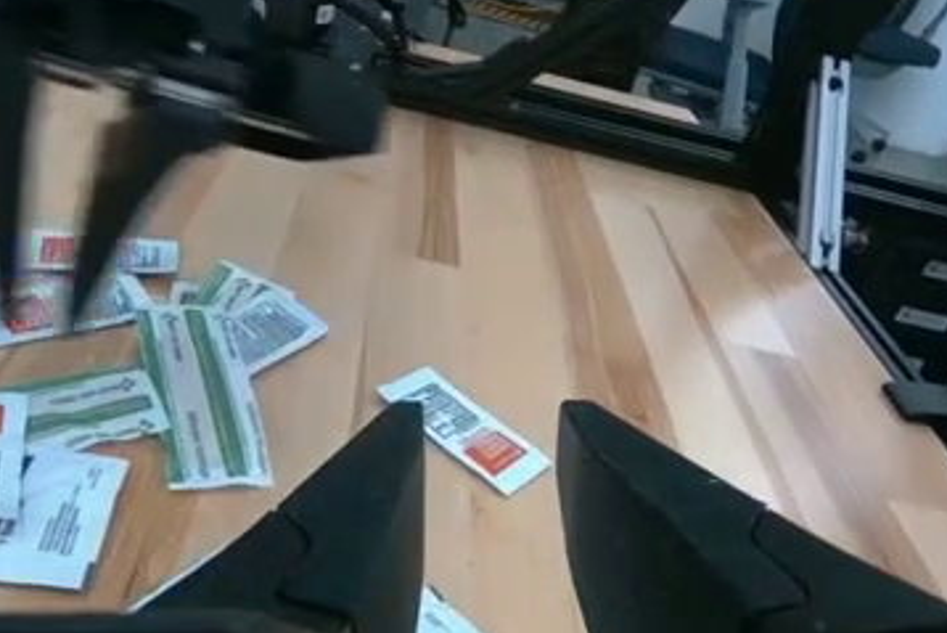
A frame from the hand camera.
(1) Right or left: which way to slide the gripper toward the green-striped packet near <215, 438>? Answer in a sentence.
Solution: The side of the gripper that the green-striped packet near <215, 438> is on is the left.
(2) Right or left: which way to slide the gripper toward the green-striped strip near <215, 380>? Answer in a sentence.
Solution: The side of the gripper that the green-striped strip near <215, 380> is on is the left.
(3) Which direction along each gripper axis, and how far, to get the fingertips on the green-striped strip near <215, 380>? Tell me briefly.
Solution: Shift 0.084m to the left, 0.079m down and 0.184m forward.
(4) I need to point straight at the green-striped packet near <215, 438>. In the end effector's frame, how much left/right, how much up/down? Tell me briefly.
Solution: Shift 0.078m to the left and 0.086m down.
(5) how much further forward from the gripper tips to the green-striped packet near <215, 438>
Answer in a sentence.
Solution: The approach-axis offset between the TCP and the green-striped packet near <215, 438> is 0.155m.
